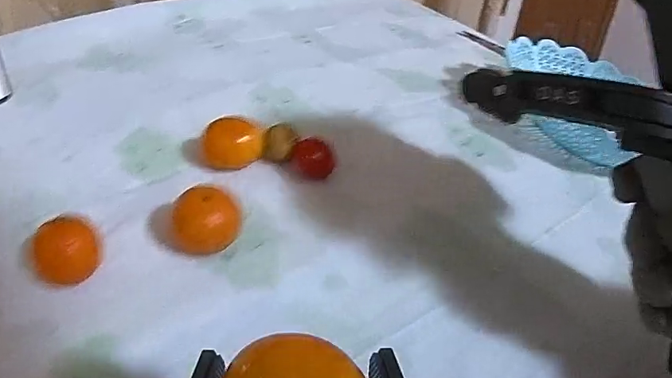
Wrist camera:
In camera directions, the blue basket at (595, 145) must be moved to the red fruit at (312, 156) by 0.251 meters left, 0.027 meters down and 0.046 meters back.
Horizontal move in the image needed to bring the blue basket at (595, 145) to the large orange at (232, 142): left.
